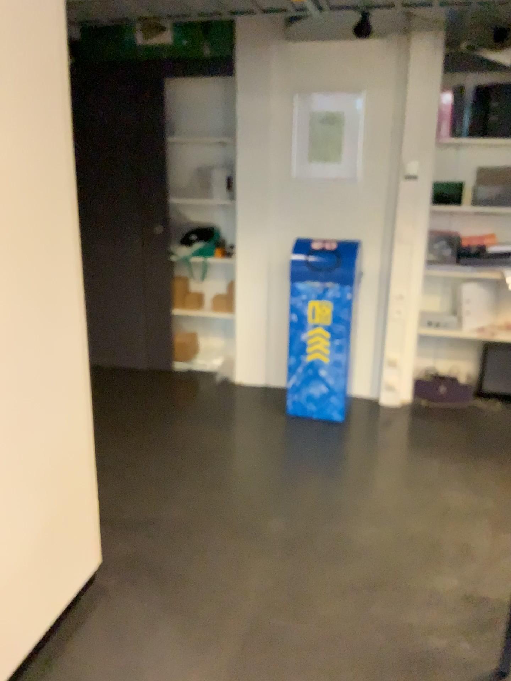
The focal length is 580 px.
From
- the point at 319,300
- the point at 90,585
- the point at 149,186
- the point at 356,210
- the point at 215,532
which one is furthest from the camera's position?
the point at 149,186

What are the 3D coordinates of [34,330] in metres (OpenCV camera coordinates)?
(-0.62, -0.02, 1.62)

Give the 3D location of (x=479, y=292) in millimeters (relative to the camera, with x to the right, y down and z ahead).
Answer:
(1449, -299, 3770)

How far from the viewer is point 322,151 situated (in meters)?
3.56

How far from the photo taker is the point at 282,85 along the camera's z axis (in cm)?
352

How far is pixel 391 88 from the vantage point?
3.36 m

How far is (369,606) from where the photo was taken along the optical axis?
2.01 meters

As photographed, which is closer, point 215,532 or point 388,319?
point 215,532

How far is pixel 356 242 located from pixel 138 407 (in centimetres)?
171

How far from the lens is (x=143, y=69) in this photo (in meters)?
3.75

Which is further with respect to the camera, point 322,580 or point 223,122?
point 223,122

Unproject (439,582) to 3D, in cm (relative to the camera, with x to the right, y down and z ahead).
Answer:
(67, 90, 213)

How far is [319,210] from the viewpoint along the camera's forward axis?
12.0 ft

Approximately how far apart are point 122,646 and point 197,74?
10.9 ft

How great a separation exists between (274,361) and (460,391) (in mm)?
1284

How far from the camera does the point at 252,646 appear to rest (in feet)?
6.02

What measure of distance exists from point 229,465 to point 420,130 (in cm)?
224

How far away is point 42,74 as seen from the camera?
1.56 m

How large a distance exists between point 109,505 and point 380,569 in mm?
1190

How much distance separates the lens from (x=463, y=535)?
242 centimetres

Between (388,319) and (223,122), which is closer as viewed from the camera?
(388,319)

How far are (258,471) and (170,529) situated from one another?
0.63 metres

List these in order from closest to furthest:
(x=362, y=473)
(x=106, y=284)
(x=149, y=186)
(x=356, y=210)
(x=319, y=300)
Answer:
(x=362, y=473), (x=319, y=300), (x=356, y=210), (x=149, y=186), (x=106, y=284)
